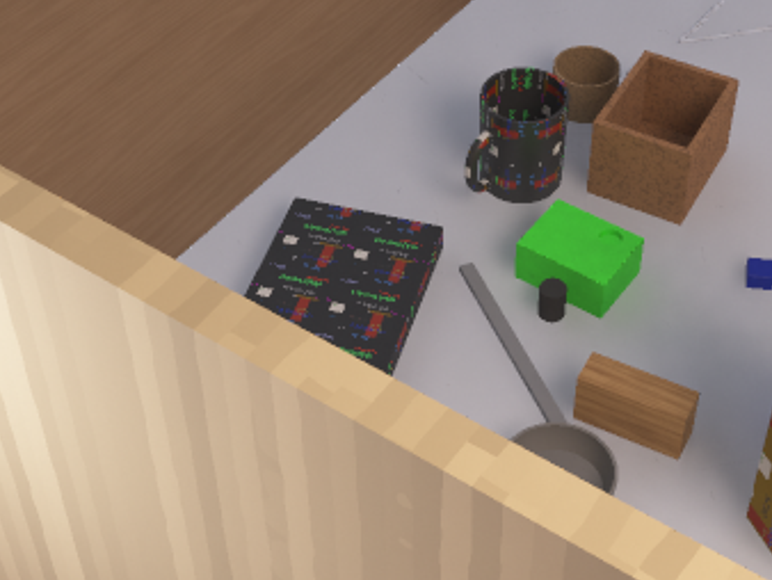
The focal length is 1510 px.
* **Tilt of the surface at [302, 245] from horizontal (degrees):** 0
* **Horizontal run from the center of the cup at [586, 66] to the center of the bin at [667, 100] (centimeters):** 11
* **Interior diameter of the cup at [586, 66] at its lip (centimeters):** 5
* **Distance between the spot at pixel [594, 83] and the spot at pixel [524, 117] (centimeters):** 12
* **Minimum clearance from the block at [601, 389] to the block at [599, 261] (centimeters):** 7
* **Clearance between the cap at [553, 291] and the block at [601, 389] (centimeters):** 7
